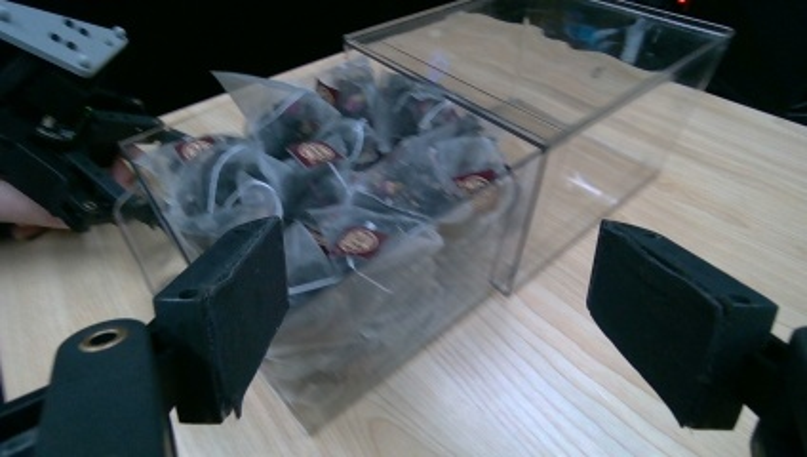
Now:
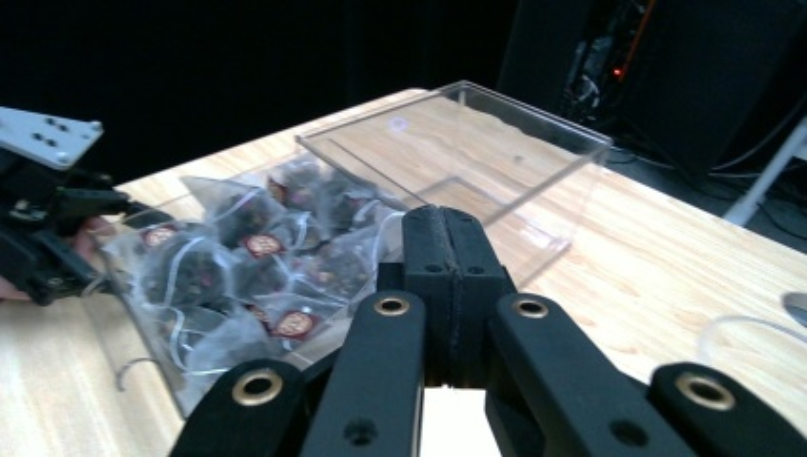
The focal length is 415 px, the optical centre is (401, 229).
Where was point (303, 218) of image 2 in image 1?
[360, 125]
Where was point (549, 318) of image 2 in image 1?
on the gripper
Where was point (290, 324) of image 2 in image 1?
[353, 241]
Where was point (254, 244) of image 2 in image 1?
[304, 151]
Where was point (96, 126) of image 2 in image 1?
[119, 34]
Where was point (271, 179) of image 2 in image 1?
[319, 82]
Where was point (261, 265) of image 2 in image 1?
[314, 176]
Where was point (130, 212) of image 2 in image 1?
[166, 140]
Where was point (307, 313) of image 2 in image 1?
[372, 229]
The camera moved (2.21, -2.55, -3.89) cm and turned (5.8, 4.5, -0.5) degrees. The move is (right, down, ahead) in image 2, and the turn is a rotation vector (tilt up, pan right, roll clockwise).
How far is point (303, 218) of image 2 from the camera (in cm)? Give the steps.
Same point in image 1: (360, 125)
Lens distortion: small
With the camera's turn undone = (360, 125) rotated by (-5.8, -4.5, 0.5) degrees = (329, 167)
Disparity in y = 167 - 218 = -51 px
Pixels from centre = 167 - 229 = -62 px
Depth = (focal length * move down - pixels from centre * move ahead) / disparity = (415 * (-2.55) - (-62) * (-3.89)) / (-51) = (-1058.25 - 241.18) / (-51) = -1299.43 / (-51) = 25.5 cm
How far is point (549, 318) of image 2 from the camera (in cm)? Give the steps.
Same point in image 1: it moves with the camera, so can't triangulate
Depth: about 7.1 cm
